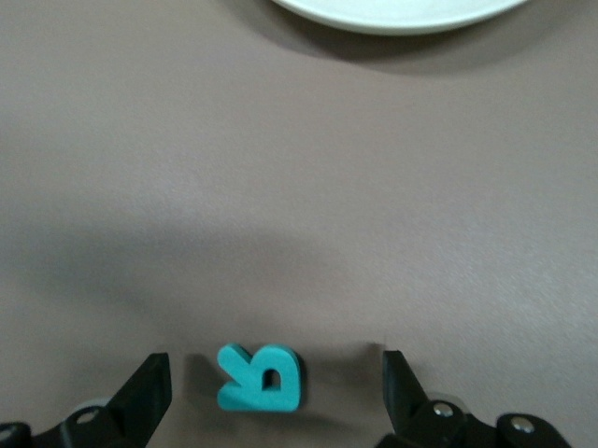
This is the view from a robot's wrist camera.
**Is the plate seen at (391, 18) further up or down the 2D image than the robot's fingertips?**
up

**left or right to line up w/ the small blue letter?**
left

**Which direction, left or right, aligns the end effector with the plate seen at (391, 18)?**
right

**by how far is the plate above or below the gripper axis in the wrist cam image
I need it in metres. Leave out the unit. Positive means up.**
0.147

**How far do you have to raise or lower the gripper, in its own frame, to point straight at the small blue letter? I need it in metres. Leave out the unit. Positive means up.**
-0.008

